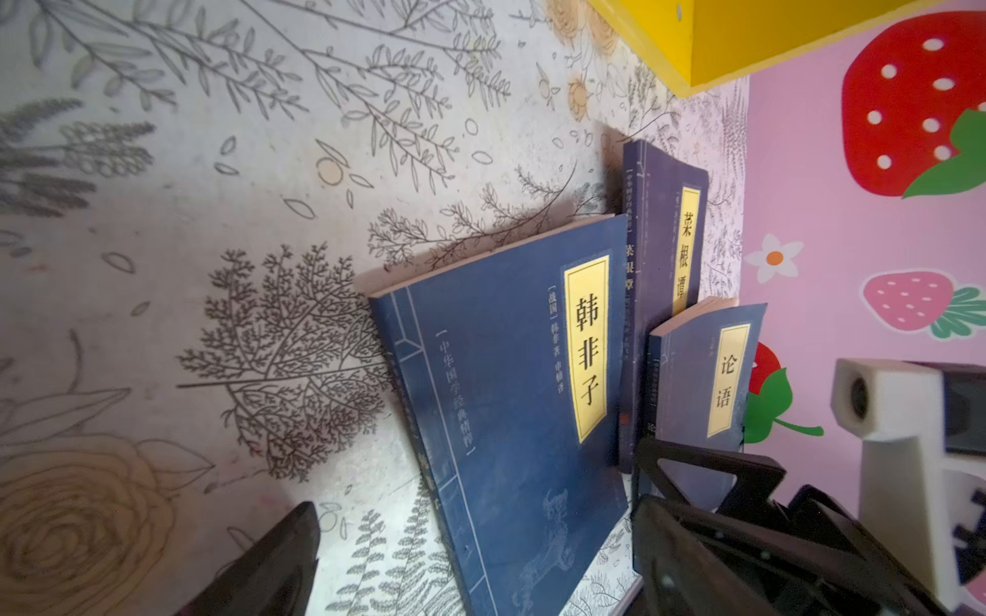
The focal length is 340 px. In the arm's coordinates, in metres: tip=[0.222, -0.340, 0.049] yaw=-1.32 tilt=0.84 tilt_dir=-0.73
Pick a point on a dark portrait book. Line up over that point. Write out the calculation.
Dark portrait book: pixel (501, 332)
Spot straight below the gripper: (397, 471)
Gap right in the image ≈ 0.041 m
Gap up in the image ≈ 0.045 m
Image right, in the arm's axes = (cos(yaw), sin(yaw)) = (cos(-1.32), sin(-1.32)) = (0.248, -0.969)
Image up, in the arm's axes = (-sin(yaw), cos(yaw)) = (0.969, 0.248)
Move = gap right × image right + gap up × image up = 0.041 × (0.248, -0.969) + 0.045 × (0.969, 0.248) = (0.054, -0.029) m
New position = tip + move = (0.222, -0.340) + (0.054, -0.029) = (0.276, -0.369) m
Length of the move = √(0.054² + (-0.029)²) = 0.061 m
Lined up before the move (within 0.02 m)? 0.061 ≥ 0.02, so no
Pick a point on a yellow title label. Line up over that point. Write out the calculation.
Yellow title label: pixel (587, 278)
Spot straight below the gripper: (397, 471)
Gap right in the image ≈ 0.094 m
Gap up in the image ≈ 0.068 m
Image right, in the arm's axes = (cos(yaw), sin(yaw)) = (cos(-1.32), sin(-1.32)) = (0.248, -0.969)
Image up, in the arm's axes = (-sin(yaw), cos(yaw)) = (0.969, 0.248)
Move = gap right × image right + gap up × image up = 0.094 × (0.248, -0.969) + 0.068 × (0.969, 0.248) = (0.089, -0.074) m
New position = tip + move = (0.222, -0.340) + (0.089, -0.074) = (0.311, -0.414) m
Length of the move = √(0.089² + (-0.074)²) = 0.116 m
Lined up before the move (within 0.02 m)? 0.116 ≥ 0.02, so no
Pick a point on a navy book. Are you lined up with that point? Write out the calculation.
Navy book: pixel (703, 345)
Spot straight below the gripper: (397, 471)
Gap right in the image ≈ 0.225 m
Gap up in the image ≈ 0.030 m
Image right, in the arm's axes = (cos(yaw), sin(yaw)) = (cos(-1.32), sin(-1.32)) = (0.248, -0.969)
Image up, in the arm's axes = (-sin(yaw), cos(yaw)) = (0.969, 0.248)
Move = gap right × image right + gap up × image up = 0.225 × (0.248, -0.969) + 0.030 × (0.969, 0.248) = (0.085, -0.211) m
New position = tip + move = (0.222, -0.340) + (0.085, -0.211) = (0.307, -0.551) m
Length of the move = √(0.085² + (-0.211)²) = 0.227 m
Lined up (within 0.02 m)? 0.227 ≥ 0.02, so no
